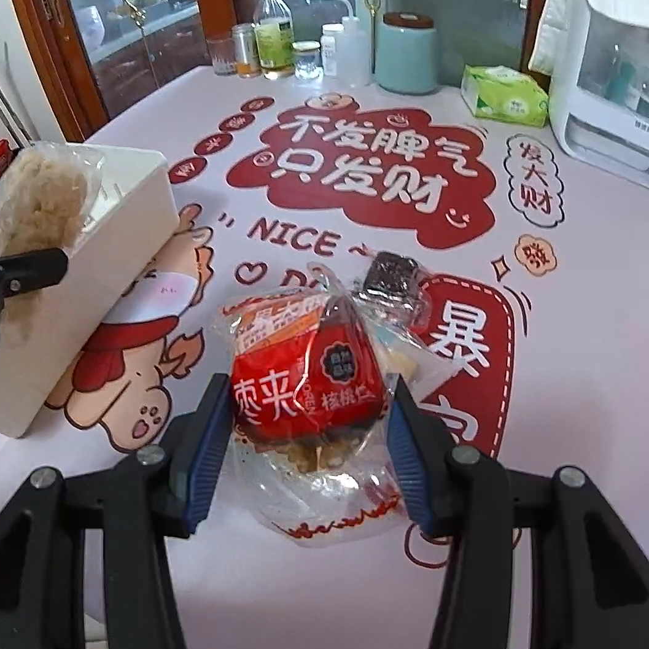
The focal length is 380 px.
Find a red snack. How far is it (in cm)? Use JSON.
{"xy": [306, 376], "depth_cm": 10.0}
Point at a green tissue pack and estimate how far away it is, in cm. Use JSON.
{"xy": [494, 93], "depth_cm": 46.8}
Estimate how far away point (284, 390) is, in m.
0.10
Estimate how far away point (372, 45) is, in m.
0.55
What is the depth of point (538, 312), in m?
0.29
